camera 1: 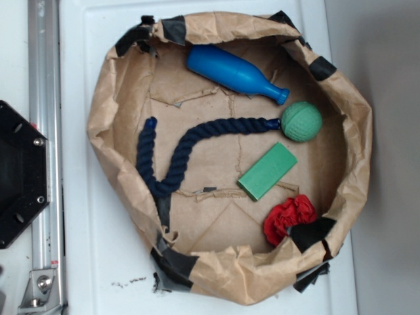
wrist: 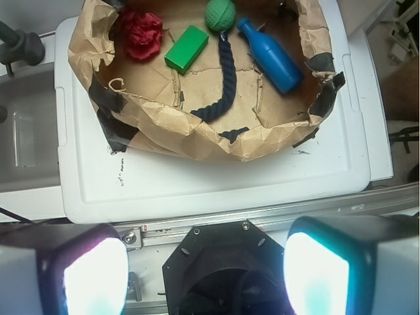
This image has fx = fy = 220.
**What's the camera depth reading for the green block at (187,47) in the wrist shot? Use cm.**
27.1 centimetres

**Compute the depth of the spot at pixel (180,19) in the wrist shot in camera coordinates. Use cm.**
28.4 centimetres

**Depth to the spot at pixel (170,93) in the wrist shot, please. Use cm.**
28.1 centimetres

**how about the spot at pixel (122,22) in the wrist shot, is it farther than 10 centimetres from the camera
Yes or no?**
Yes

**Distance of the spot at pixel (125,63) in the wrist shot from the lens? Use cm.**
27.5 centimetres

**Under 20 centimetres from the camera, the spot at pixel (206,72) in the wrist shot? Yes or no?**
No

